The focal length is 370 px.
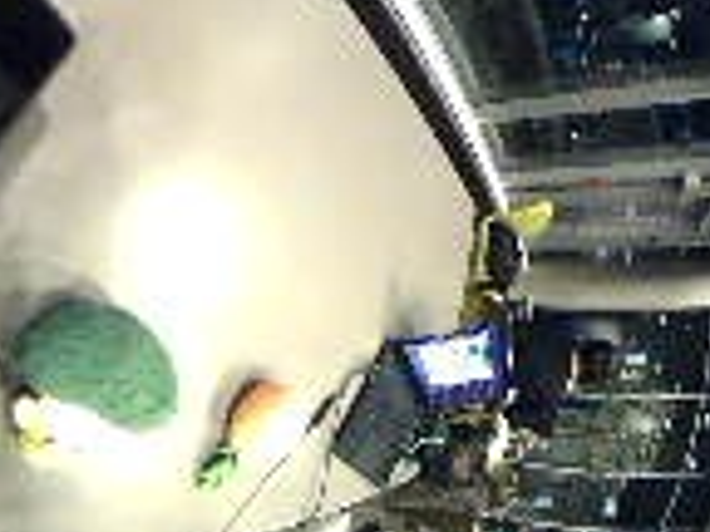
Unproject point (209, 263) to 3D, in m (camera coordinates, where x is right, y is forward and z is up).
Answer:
(-0.167, 0.413, -0.002)

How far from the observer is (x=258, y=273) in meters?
0.486

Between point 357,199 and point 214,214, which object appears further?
point 357,199

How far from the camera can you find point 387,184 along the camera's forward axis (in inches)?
30.12

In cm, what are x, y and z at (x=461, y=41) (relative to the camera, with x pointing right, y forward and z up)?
(87.4, 244.7, 160.2)

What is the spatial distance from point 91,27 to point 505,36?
2.934 m

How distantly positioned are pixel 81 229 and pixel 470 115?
2.813 meters

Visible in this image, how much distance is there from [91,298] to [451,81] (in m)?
2.492

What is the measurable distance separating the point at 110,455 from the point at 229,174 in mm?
353

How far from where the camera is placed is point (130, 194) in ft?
1.035

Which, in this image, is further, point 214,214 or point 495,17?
point 495,17

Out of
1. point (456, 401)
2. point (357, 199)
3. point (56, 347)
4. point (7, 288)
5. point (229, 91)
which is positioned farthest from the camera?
point (456, 401)

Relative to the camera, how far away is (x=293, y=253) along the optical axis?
54.0 cm

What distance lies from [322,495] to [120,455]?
0.432 meters

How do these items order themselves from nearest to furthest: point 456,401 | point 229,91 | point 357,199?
point 229,91
point 357,199
point 456,401

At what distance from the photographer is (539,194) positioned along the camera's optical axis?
12.161 feet

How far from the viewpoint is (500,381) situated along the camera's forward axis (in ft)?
3.019

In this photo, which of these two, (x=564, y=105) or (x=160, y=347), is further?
(x=564, y=105)

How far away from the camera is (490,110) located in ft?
8.768

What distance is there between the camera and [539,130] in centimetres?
334.6

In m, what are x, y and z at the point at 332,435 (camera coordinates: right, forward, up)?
(-0.030, 0.701, -0.323)

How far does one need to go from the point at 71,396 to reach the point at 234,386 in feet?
0.854

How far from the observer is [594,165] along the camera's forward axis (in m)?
3.090
